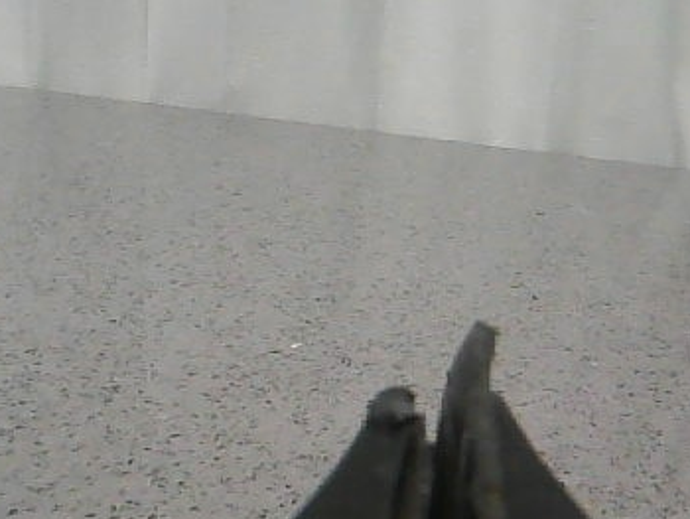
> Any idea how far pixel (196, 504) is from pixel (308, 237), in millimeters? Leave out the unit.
251
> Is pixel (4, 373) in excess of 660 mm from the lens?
No.
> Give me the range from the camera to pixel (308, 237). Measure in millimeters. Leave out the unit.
525
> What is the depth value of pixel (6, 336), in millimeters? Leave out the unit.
384
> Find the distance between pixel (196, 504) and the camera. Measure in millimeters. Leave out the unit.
290
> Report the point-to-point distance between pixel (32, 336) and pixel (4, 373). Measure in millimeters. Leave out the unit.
32
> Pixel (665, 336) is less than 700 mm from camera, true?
Yes.
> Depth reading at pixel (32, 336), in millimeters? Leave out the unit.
386
